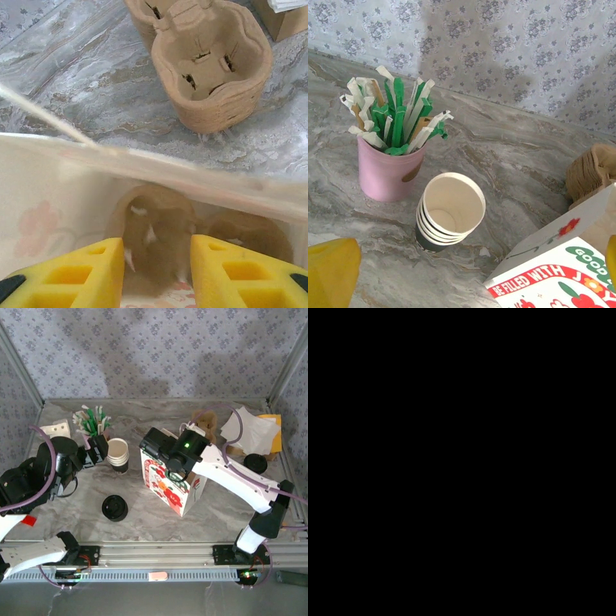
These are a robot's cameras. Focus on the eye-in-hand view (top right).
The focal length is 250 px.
Quick sanity check: is the bag @ (591,223) closer than 0.42 metres to the end effector tips? (Y/N)
=> Y
